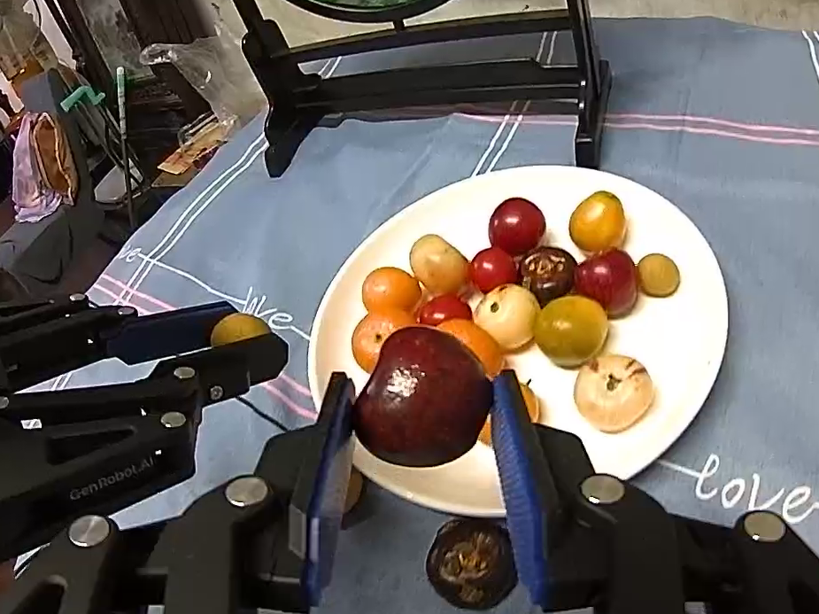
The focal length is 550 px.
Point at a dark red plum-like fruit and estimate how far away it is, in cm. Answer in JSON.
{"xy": [424, 397], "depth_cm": 10.8}
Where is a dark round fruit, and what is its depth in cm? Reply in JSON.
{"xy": [472, 563], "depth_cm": 22.6}
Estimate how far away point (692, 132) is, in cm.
40.6
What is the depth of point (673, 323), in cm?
29.3
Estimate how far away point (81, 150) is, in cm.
173.6
